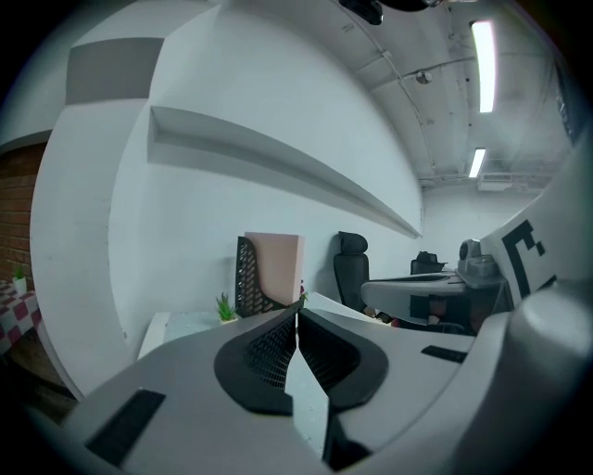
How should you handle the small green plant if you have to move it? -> Grip it gently by its base and keep it upright so the leaves aren't crushed.
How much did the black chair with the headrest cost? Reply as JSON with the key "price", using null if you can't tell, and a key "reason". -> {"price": null, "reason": "The photo does not show what the chair cost."}
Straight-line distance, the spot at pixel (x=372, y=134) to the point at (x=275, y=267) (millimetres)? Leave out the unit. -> 1615
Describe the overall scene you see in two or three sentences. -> I see an indoor workspace with pale walls, a brick section at the left edge and long bright lights on the ceiling. There are office chairs and tables in the room, along with a small green plant. Parts of my gripper fill the bottom of the view.
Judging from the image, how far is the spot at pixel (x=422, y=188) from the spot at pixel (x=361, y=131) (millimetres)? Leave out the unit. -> 4419
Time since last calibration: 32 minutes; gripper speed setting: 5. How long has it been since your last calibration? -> 32 minutes.
